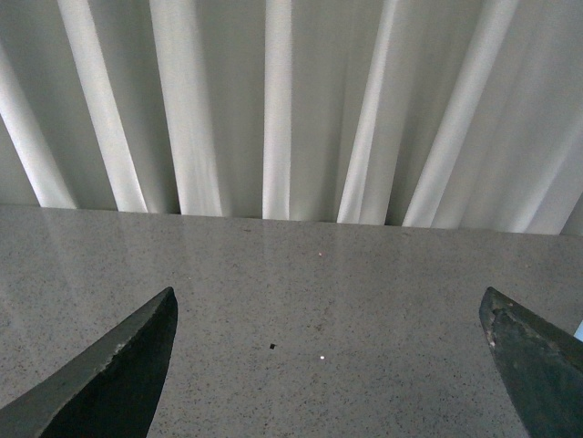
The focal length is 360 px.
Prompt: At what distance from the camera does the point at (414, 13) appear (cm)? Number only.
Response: 44.7

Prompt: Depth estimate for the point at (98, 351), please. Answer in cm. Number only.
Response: 7.2

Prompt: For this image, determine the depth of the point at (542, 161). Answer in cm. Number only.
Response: 56.7

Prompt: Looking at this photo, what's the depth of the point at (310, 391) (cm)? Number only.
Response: 36.7

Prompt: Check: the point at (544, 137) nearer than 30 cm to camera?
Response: no

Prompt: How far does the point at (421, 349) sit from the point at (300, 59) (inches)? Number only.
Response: 15.7

